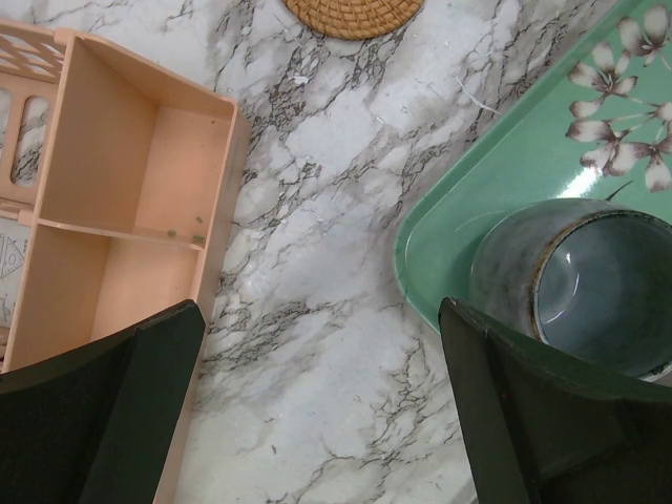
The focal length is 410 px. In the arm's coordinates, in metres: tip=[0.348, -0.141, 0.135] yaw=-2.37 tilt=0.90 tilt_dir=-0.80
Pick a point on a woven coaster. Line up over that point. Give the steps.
Woven coaster: at (334, 18)
Spot straight below the gripper: (327, 289)
Error right in the image: about 0.005 m
Error up in the image: about 0.172 m
Image right, in the arm's axes = (cos(yaw), sin(yaw)) = (cos(-2.37), sin(-2.37)) = (-0.717, -0.697)
Image up, in the arm's axes = (-sin(yaw), cos(yaw)) = (0.697, -0.717)
Move = error right * image right + error up * image up = 0.005 * (-0.717, -0.697) + 0.172 * (0.697, -0.717) = (0.116, -0.127) m
Target = tip + move = (0.348, -0.141) + (0.116, -0.127) = (0.464, -0.268) m
Length of the move = sqrt(0.116^2 + (-0.127)^2) = 0.172 m
Lined up to begin with (within 0.02 m)? 0.172 >= 0.02, so no
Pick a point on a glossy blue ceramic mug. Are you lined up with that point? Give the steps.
Glossy blue ceramic mug: at (572, 272)
Spot straight below the gripper: (327, 289)
Error right in the image: about 0.154 m
Error up in the image: about 0.011 m
Image right, in the arm's axes = (cos(yaw), sin(yaw)) = (cos(-2.37), sin(-2.37)) = (-0.717, -0.697)
Image up, in the arm's axes = (-sin(yaw), cos(yaw)) = (0.697, -0.717)
Move = error right * image right + error up * image up = 0.154 * (-0.717, -0.697) + 0.011 * (0.697, -0.717) = (-0.103, -0.115) m
Target = tip + move = (0.348, -0.141) + (-0.103, -0.115) = (0.245, -0.256) m
Length of the move = sqrt((-0.103)^2 + (-0.115)^2) = 0.154 m
Lined up (within 0.02 m)? 0.154 >= 0.02, so no
